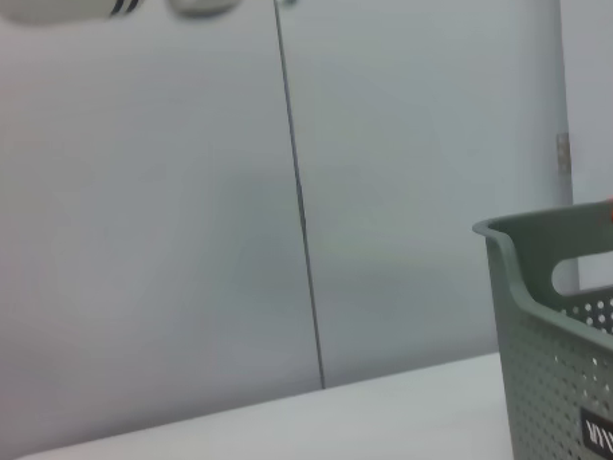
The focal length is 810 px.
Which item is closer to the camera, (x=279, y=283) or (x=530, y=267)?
(x=530, y=267)

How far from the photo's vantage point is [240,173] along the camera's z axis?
82.3cm

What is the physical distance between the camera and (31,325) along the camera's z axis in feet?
2.61

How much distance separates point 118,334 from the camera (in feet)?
2.68

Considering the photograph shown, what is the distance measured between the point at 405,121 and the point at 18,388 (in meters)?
0.47

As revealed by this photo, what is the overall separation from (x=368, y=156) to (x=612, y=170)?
24.6 cm

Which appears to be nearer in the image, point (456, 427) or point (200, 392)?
point (456, 427)

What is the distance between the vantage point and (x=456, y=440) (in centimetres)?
68.7

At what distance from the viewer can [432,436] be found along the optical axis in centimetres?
70.0

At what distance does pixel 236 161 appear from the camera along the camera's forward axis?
821 mm

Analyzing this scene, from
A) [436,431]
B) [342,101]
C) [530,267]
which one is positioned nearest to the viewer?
[530,267]

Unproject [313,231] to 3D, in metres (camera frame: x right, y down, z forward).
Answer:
(0.007, 0.001, 0.852)

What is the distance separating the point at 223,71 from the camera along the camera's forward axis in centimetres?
80.4

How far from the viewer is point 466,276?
89.2 centimetres

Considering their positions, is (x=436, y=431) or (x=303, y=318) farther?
(x=303, y=318)

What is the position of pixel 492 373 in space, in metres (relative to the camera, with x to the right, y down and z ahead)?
(0.192, 0.148, 0.835)

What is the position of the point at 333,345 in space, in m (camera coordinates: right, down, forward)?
(0.029, 0.124, 0.875)

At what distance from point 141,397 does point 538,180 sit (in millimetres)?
479

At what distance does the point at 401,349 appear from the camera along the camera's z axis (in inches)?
35.06

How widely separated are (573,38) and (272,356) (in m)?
0.45

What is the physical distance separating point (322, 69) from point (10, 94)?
0.30 meters

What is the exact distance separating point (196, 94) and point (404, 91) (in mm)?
215

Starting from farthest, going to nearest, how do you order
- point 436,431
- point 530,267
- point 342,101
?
point 342,101, point 436,431, point 530,267
